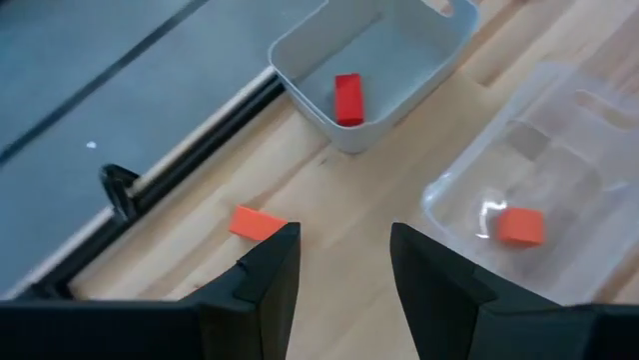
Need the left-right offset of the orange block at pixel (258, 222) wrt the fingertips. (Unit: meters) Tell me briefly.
I'd say 0.077 meters left.
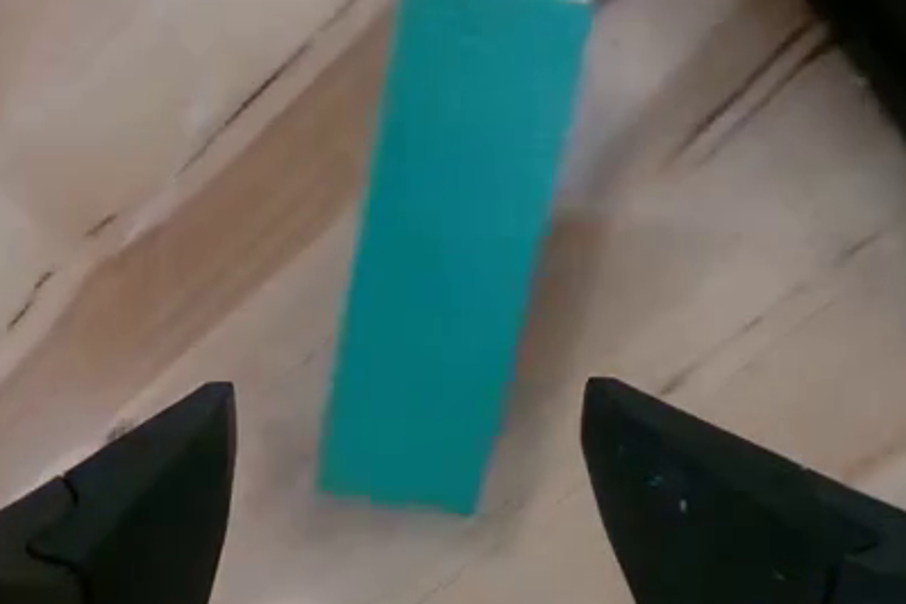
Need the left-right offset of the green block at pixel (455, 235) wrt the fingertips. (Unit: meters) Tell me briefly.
I'd say 0.004 meters right.
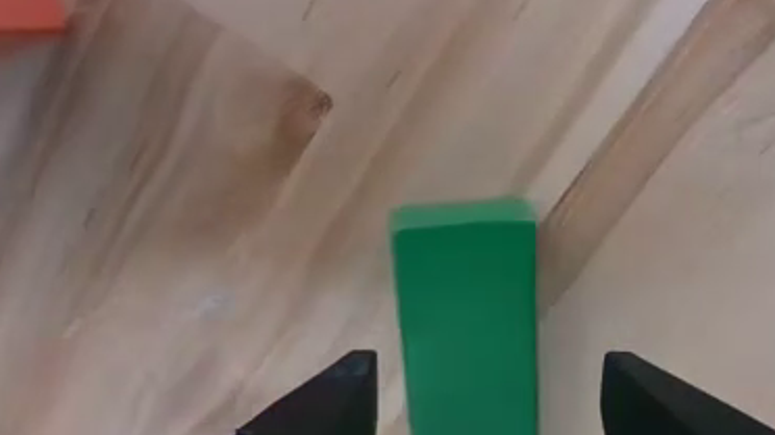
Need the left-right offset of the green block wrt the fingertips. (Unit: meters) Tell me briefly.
I'd say 0.005 meters left.
